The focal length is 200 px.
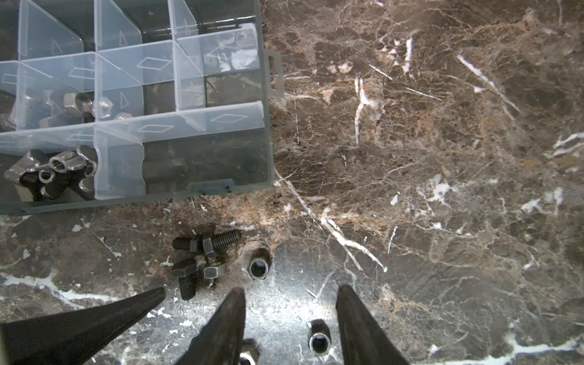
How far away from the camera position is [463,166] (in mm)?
216

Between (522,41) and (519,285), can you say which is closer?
(519,285)

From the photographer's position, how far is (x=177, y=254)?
0.223 metres

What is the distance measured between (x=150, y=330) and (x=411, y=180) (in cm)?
31.4

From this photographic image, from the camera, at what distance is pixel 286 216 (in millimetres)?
220

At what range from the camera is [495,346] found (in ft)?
0.654

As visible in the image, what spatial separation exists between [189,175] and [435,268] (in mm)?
275

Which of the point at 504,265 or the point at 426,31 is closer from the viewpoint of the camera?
the point at 504,265

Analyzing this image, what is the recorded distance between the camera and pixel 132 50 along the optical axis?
0.184 meters

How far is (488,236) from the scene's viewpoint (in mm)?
209

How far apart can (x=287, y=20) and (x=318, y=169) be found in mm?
169

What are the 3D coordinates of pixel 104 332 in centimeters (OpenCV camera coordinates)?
(-11.0, 8.4, 12.1)

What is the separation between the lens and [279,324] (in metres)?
0.211

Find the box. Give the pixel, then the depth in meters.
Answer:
(267,126), 0.179 meters

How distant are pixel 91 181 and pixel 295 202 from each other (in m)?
0.207

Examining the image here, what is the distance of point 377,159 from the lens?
22.1 centimetres

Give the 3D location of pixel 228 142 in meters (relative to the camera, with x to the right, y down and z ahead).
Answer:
(-0.070, -0.040, 0.229)

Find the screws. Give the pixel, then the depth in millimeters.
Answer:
(209, 244), 200 millimeters

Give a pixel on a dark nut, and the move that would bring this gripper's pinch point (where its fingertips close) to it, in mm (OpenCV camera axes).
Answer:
[318,343], offset (27, 97, 105)
